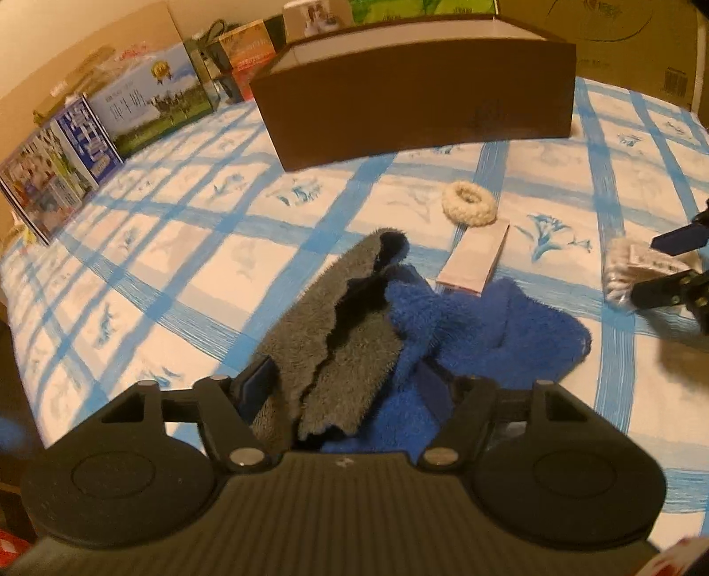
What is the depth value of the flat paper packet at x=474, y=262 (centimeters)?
About 19.9 centimeters
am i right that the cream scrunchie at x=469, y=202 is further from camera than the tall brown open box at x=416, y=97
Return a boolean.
False
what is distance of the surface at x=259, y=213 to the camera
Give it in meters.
About 0.320 meters
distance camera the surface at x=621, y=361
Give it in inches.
About 5.7 inches
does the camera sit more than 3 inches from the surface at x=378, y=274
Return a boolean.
True
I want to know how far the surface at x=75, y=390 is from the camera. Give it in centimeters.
About 23.1 centimeters
